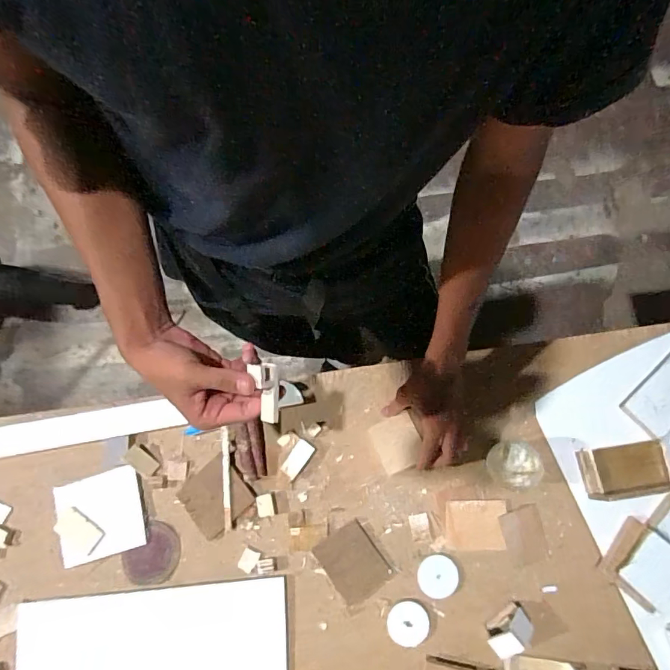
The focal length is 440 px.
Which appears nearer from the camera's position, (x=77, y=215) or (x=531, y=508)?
(x=77, y=215)

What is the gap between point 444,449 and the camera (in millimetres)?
592

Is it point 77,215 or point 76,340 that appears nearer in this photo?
point 77,215

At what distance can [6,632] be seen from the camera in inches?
25.05

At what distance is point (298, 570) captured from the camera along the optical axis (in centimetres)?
61.9

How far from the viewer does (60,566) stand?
655 mm

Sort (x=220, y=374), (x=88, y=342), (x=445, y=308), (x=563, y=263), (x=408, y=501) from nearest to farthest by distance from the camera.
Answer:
1. (x=220, y=374)
2. (x=445, y=308)
3. (x=408, y=501)
4. (x=563, y=263)
5. (x=88, y=342)

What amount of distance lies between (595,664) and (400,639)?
0.874 ft

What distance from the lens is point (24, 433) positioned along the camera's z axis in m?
0.684

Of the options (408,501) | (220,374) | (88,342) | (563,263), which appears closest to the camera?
(220,374)

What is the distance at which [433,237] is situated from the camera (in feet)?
1.866

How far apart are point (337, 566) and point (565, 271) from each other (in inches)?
47.33

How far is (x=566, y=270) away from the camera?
54.57 inches

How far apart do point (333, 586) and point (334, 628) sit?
0.174 ft

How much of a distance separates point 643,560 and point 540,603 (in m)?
0.148

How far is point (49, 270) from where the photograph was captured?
1654 millimetres

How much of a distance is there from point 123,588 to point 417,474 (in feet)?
1.460

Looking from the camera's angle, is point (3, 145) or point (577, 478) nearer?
point (577, 478)

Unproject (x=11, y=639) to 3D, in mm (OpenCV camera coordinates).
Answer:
(-433, 416, 634)

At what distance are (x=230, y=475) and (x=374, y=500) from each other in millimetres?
210

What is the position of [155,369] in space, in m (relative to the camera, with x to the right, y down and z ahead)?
(-0.159, 0.032, 0.418)

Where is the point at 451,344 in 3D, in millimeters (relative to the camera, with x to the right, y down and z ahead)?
(157, 14, 568)

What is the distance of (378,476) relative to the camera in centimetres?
63.7
